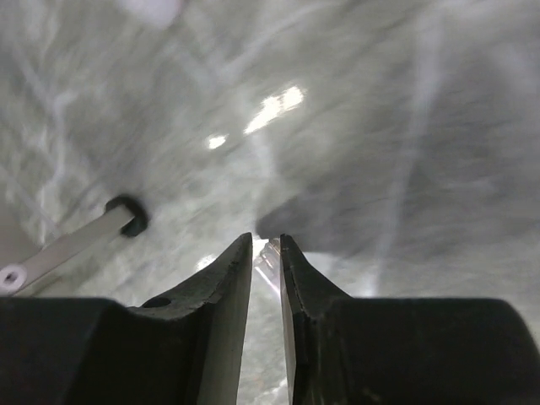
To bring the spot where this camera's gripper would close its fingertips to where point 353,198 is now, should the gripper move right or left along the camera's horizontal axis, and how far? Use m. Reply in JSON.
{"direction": "right", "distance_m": 0.036}

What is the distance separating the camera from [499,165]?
0.355 feet

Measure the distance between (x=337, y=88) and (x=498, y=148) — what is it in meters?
0.056

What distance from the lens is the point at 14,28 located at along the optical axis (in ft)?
0.496

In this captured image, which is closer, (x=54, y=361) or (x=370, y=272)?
(x=54, y=361)

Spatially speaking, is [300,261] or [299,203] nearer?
[300,261]

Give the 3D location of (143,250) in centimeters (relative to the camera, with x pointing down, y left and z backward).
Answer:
(2.8, 7.6, -18.8)

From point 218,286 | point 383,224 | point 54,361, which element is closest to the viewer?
point 54,361

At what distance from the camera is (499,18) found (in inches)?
3.63

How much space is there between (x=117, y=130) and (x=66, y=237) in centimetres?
5.4

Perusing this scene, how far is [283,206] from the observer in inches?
5.64

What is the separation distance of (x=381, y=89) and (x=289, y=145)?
0.039 metres

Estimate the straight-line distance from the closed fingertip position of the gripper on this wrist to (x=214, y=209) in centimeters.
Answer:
2.9

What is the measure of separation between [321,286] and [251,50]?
3.38 inches

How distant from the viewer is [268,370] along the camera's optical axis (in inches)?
7.73

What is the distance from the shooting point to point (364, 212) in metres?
0.132

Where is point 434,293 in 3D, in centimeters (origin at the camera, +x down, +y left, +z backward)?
(3.8, -6.5, -13.7)

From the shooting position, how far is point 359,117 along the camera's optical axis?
11.7 cm

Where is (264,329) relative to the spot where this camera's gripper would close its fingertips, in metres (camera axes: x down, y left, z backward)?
(0.052, 0.001, -0.032)

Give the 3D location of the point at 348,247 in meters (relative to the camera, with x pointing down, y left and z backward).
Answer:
(0.020, -0.031, -0.141)

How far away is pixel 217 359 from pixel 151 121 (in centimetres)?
11.4

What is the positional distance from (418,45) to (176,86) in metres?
0.092

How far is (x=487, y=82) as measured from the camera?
3.92 inches

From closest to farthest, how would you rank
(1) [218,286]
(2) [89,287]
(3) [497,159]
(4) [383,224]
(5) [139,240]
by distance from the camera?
(1) [218,286] < (3) [497,159] < (4) [383,224] < (5) [139,240] < (2) [89,287]

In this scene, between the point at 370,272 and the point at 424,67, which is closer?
the point at 424,67

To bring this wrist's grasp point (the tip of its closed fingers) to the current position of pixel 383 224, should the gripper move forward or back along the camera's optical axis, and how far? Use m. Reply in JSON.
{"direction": "back", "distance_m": 0.018}

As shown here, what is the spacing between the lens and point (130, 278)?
0.667 ft
